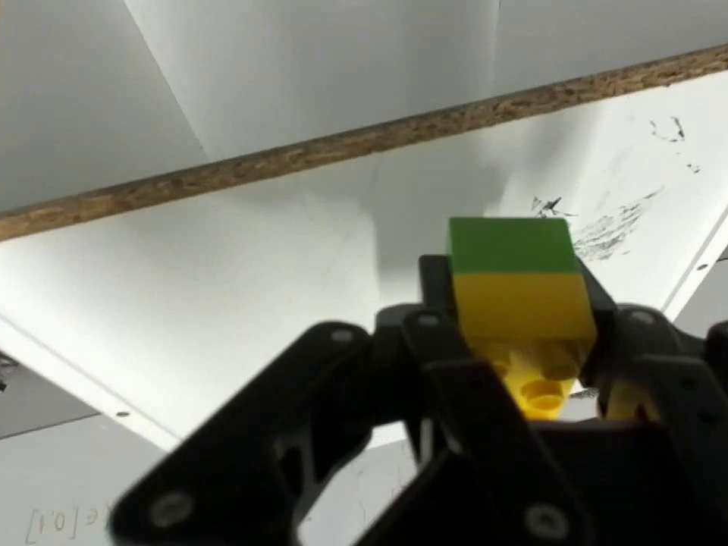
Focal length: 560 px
How far is pixel x=619, y=143 from me, looking through this camera? I need it in inches. Answer: 7.8
Farther one, pixel x=573, y=260 or pixel x=319, y=476? Answer: pixel x=573, y=260
Can you tell how far pixel x=447, y=365 is from the camera? I need it in inches. Answer: 4.0
Quick one: pixel x=607, y=402 or pixel x=692, y=374, which is farther out from the camera? Answer: pixel x=607, y=402
How far back from the lens is pixel x=152, y=495? I need it in inches. Answer: 3.1
how far pixel x=692, y=374 from pixel x=573, y=260
I need it in inches. Answer: 2.2
